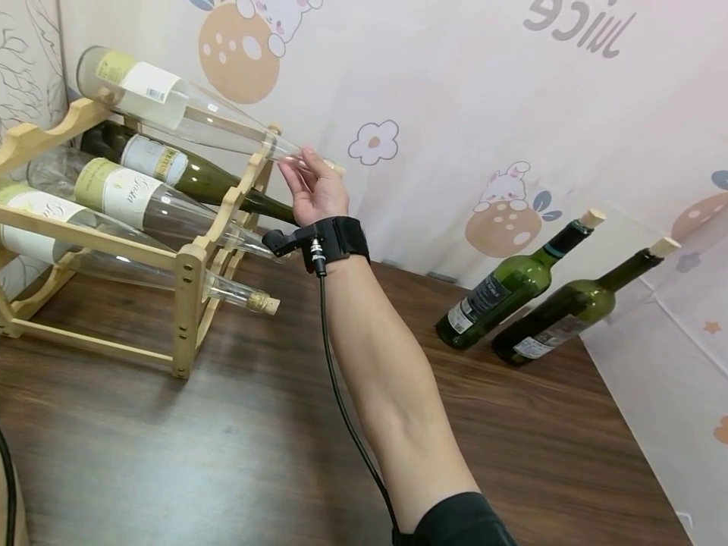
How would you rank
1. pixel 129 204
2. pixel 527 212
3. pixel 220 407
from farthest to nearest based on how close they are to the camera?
pixel 527 212
pixel 220 407
pixel 129 204

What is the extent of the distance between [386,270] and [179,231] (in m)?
0.458

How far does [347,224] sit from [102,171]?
0.968 ft

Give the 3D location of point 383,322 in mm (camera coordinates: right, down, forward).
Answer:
(18, 55, 353)

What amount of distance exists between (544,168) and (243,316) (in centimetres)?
55.1

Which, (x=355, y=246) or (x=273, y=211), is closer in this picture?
(x=355, y=246)

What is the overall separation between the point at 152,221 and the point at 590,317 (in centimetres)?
68.9

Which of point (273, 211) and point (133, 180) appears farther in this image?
point (273, 211)

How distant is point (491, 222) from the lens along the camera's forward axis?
705 millimetres

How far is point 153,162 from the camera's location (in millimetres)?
449

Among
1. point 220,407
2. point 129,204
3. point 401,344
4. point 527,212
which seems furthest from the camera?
point 527,212

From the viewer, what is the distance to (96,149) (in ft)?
1.456

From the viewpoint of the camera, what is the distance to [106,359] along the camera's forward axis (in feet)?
1.331

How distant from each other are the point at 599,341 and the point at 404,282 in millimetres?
405

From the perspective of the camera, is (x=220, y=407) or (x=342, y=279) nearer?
(x=342, y=279)

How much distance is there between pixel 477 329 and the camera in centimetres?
65.1

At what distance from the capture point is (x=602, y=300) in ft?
1.908

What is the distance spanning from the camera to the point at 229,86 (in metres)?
0.515

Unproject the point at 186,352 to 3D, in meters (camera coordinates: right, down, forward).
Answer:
(-0.200, 0.100, 0.376)

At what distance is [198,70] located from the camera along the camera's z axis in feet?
1.685

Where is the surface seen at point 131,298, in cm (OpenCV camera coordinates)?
(-33.7, 4.2, 47.4)

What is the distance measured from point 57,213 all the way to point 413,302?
0.596m

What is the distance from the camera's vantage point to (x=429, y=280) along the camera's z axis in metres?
0.792
